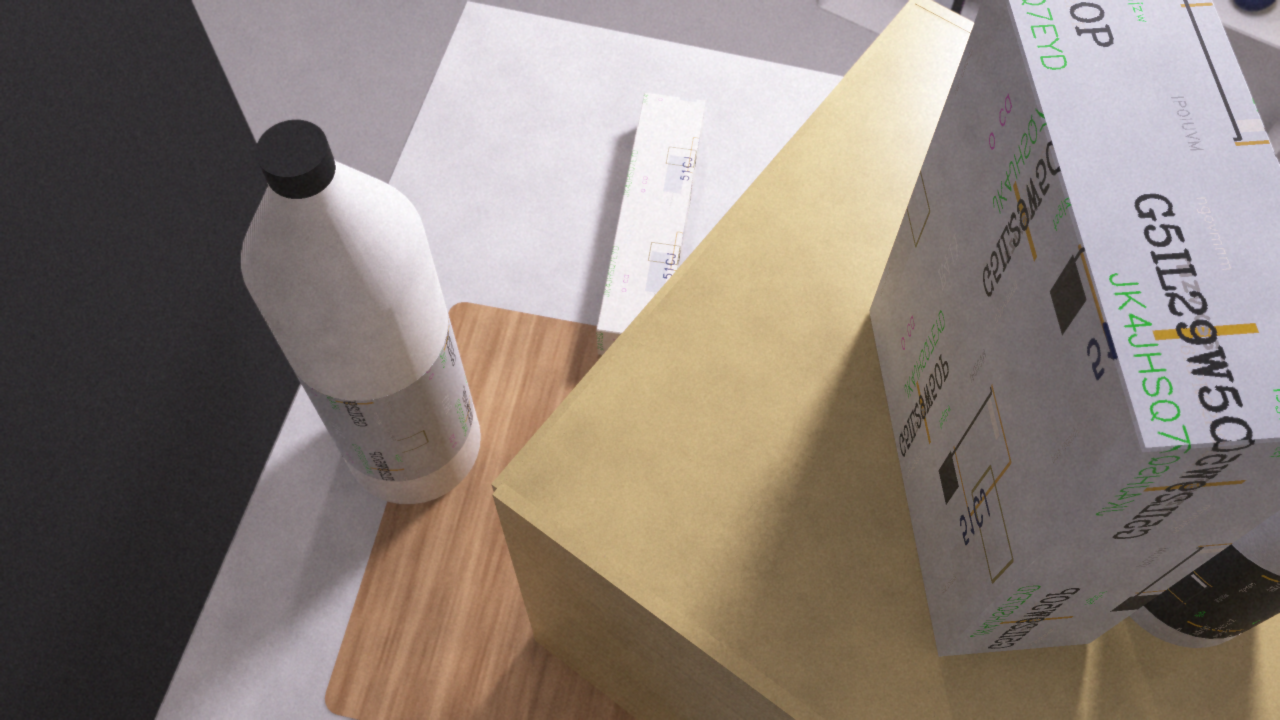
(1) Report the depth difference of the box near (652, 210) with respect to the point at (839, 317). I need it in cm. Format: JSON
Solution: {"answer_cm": 28.2}
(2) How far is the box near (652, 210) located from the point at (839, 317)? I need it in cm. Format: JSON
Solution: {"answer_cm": 30.5}
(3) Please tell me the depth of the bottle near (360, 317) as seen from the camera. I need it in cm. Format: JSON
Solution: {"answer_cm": 54.5}
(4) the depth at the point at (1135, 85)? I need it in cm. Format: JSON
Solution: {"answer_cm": 32.7}
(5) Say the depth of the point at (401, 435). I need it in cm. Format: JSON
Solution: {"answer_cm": 66.0}
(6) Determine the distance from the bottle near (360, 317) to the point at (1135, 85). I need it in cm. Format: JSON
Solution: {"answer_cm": 34.9}
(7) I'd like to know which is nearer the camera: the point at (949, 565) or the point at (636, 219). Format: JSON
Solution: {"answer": "point at (949, 565)"}
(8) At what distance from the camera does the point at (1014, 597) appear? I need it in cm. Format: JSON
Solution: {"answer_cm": 38.9}
